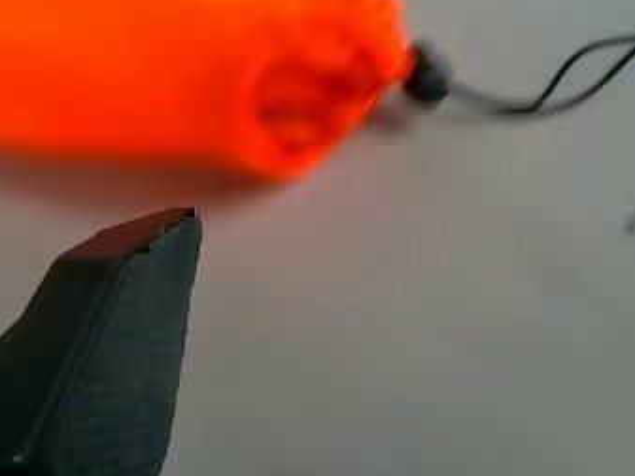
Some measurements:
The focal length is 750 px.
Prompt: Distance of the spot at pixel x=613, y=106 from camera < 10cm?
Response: no

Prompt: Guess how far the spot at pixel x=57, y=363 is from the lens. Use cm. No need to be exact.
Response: Around 7cm.

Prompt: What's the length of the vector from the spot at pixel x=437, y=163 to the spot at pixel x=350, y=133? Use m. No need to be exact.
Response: About 0.03m, straight-line.

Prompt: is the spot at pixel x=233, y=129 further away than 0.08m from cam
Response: yes

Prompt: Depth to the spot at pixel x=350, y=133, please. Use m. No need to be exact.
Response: I'd estimate 0.22m.

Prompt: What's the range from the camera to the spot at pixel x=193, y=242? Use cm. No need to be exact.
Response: Depth: 10cm.

